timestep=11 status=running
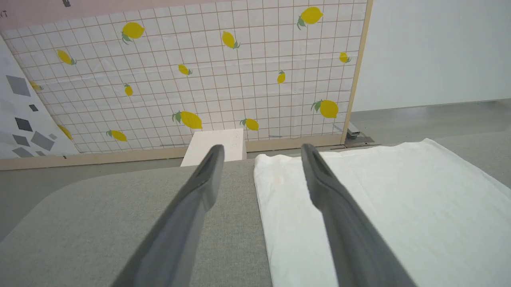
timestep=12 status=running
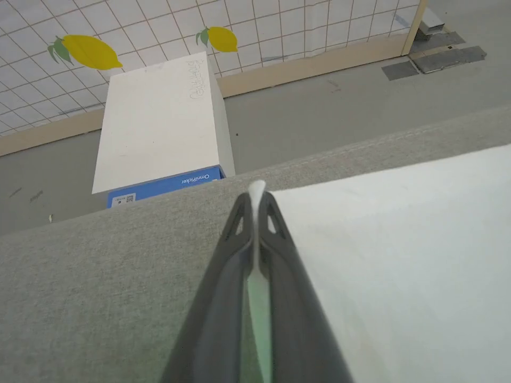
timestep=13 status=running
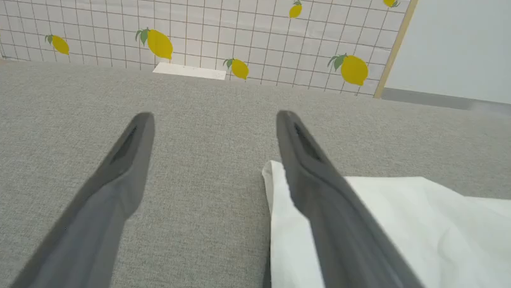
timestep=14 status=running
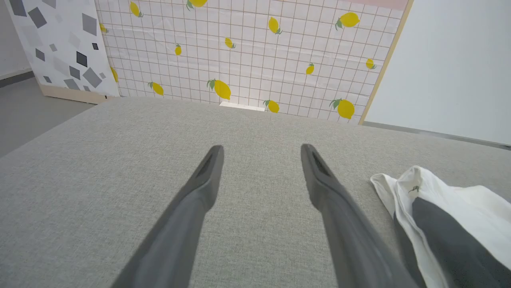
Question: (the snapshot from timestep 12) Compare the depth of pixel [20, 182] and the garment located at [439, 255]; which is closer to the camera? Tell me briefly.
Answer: The garment located at [439, 255] is closest.

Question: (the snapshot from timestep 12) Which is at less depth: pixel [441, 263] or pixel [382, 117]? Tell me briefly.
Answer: It looks like pixel [441, 263] is nearer.

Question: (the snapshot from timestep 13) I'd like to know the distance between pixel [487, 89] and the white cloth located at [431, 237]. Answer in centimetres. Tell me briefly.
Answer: Best guess: 112.9 cm.

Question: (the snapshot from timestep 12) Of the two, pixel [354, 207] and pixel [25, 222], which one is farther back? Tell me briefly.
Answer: Pixel [25, 222] is further away.

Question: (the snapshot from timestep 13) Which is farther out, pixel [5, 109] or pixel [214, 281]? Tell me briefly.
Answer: Pixel [5, 109] is the more distant one.

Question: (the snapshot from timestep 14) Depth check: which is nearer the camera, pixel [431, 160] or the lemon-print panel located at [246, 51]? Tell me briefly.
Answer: Pixel [431, 160] is closer to the camera.

